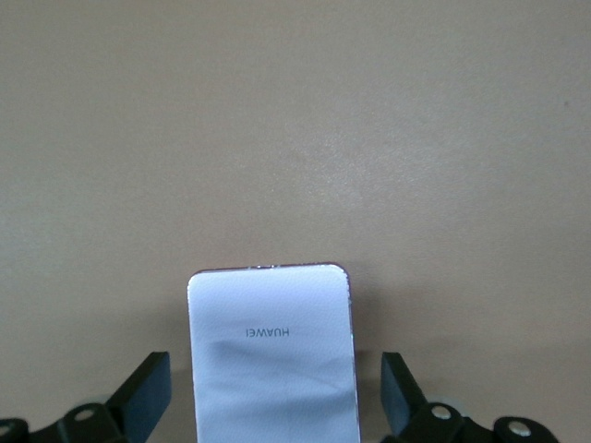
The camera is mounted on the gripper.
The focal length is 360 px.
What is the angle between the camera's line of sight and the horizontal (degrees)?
85

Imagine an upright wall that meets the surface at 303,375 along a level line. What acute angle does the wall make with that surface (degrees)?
88

